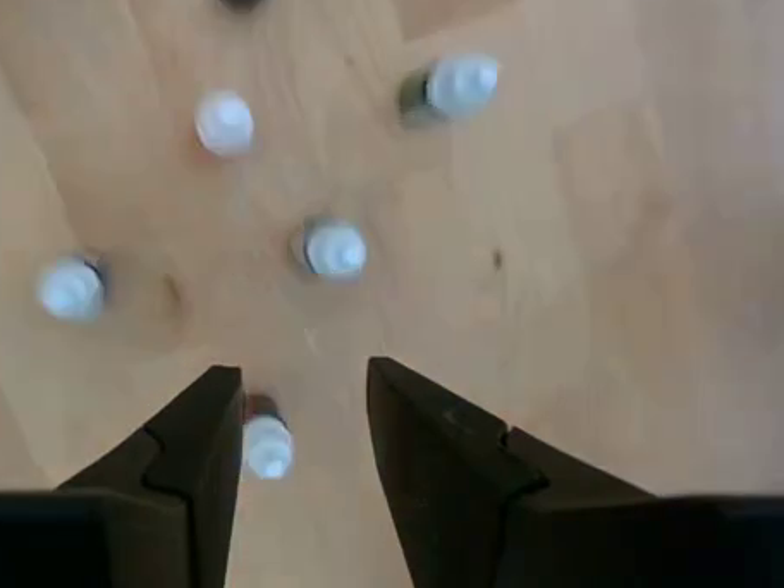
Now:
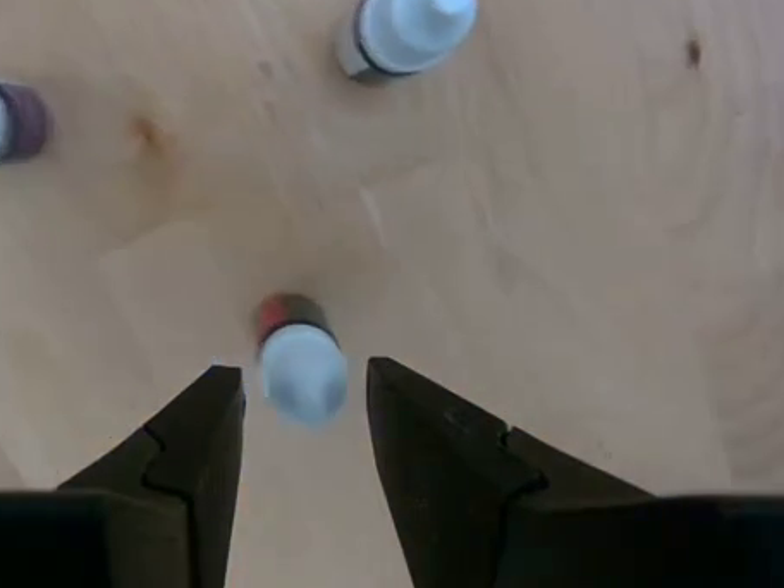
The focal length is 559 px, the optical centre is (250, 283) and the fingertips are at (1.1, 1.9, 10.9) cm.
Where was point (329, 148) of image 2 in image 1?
[286, 305]
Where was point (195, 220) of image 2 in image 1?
[198, 346]
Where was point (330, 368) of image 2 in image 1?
[286, 448]
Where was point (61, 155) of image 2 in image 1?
[115, 302]
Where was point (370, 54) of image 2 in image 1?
[311, 262]
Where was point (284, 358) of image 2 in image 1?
[256, 439]
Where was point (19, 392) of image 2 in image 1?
[65, 453]
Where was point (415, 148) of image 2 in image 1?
[339, 309]
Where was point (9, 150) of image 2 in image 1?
[100, 305]
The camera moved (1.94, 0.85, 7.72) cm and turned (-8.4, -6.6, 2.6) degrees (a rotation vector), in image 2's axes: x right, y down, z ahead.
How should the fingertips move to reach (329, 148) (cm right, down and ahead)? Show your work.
In image 1: (286, 305)
Lens distortion: small
With the camera's turn undone = (286, 305) rotated by (8.4, 6.6, -2.6) degrees = (351, 219)
Disparity in y = 219 - 148 = 71 px
Pixels from centre = 219 - 283 = -64 px
Depth = (focal length · move down - pixels from centre · move ahead) / disparity = (559 · 0.85 - (-64) · 7.72) / 71 = (475.15 - (-494.08)) / 71 = 969.23 / 71 = 13.7 cm
Right of the camera = (x - centre x) · depth / focal length = (329 - 250) · 13.7 / 559 = 1.9 cm
Down from the camera = (y - centre y) · depth / focal length = (148 - 283) · 13.7 / 559 = -3.3 cm
From the fingertips = (right, down, depth) - fingertips = (1.9, -3.3, 13.7) - (1.1, 1.9, 10.9) = (0.8, -5.2, 2.8) cm
Between the fingers? no
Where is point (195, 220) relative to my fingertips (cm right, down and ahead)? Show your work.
In image 1: (198, 346)
Lens distortion: small
With the camera's turn undone = (198, 346) rotated by (8.4, 6.6, -2.6) degrees = (264, 264)
Disparity in x = 264 - 195 = 69 px
Pixels from centre = 264 - 250 = 14 px
Depth = (focal length · move right - pixels from centre · move ahead) / disparity = (559 · 1.94 - 14 · 7.72) / 69 = (1084.46 - 108.08) / 69 = 976.38 / 69 = 14.2 cm
Right of the camera = (x - centre x) · depth / focal length = (195 - 250) · 14.2 / 559 = -1.4 cm
Down from the camera = (y - centre y) · depth / focal length = (220 - 283) · 14.2 / 559 = -1.6 cm
From the fingertips = (right, down, depth) - fingertips = (-1.4, -1.6, 14.2) - (1.1, 1.9, 10.9) = (-2.5, -3.5, 3.3) cm
Between the fingers? no
